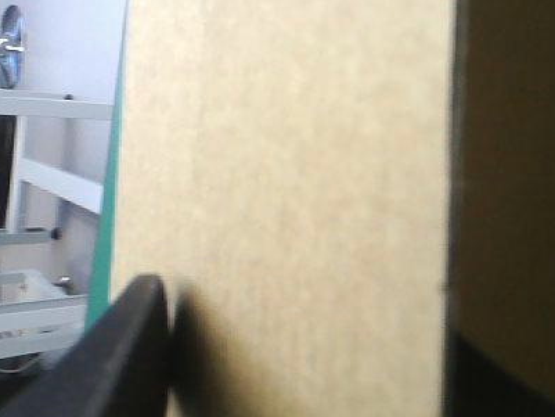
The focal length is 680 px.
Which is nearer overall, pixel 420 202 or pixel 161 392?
pixel 420 202

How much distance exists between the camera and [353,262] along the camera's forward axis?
0.236 feet

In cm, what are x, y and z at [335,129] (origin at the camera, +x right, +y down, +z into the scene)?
(0.6, -0.8, 7.3)

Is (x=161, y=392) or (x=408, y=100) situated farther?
(x=161, y=392)

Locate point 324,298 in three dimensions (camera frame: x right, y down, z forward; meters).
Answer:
(0.005, 0.010, 0.076)

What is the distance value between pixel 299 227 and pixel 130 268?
2.53 inches

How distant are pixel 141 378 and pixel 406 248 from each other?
0.048m

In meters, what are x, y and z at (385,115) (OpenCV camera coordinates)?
(0.011, -0.009, 0.067)

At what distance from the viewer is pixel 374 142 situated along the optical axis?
6.8 centimetres

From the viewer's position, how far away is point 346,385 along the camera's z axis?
74 mm

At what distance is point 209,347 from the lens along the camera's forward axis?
99 mm

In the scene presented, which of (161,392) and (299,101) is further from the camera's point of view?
(161,392)

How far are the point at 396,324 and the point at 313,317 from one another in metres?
0.012

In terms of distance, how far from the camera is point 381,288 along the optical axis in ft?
0.226

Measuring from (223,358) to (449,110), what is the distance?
0.163ft

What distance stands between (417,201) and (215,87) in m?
0.041

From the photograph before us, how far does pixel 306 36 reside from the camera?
0.253 feet

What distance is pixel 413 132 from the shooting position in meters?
0.064

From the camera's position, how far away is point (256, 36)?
86 millimetres

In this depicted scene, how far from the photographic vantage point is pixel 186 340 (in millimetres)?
107

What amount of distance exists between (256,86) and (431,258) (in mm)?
34
